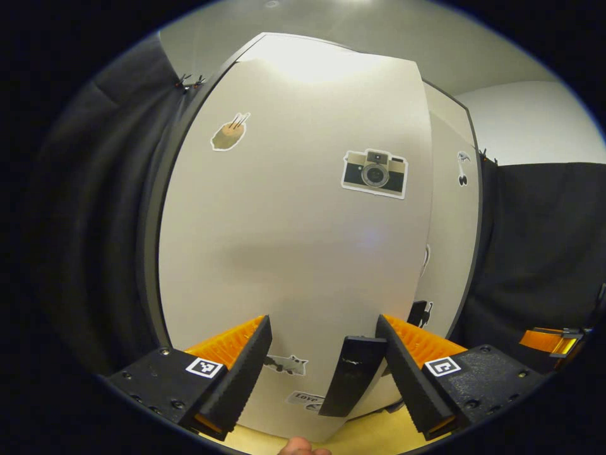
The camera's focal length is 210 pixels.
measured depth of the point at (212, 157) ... 14.6 centimetres
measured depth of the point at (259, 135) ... 14.6 centimetres
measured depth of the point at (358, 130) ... 14.4 centimetres
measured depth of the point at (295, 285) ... 13.7 centimetres
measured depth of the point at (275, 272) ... 13.8 centimetres
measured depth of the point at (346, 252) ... 13.7 centimetres
